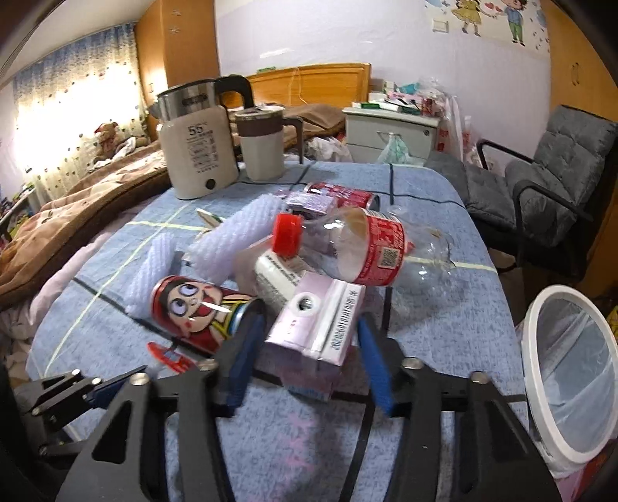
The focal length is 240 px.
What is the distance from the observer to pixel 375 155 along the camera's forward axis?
2.985ft

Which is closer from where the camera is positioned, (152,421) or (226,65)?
(152,421)

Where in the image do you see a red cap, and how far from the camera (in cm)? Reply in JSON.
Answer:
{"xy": [288, 234], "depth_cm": 16.2}

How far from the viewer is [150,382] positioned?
0.210 feet

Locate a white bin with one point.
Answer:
(572, 371)

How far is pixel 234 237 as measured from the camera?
17.8 cm

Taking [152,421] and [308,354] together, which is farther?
[308,354]

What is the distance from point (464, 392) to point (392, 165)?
479 mm

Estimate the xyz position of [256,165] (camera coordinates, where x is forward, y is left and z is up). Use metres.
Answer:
(0.403, 0.092, 0.171)

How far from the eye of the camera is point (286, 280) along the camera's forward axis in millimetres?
166

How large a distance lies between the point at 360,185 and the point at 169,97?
1.226 feet

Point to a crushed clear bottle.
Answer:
(371, 247)

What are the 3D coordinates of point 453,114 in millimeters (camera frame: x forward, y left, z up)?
(813, -694, 689)

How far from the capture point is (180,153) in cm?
34.5

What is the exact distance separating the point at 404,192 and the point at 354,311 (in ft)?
1.02

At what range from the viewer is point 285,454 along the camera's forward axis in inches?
4.39

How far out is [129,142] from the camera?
63.99 inches

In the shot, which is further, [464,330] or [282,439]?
[464,330]

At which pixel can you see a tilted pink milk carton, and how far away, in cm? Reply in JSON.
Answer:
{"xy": [317, 328], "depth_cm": 10.7}

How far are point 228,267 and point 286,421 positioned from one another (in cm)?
11.9

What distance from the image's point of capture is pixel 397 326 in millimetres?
182
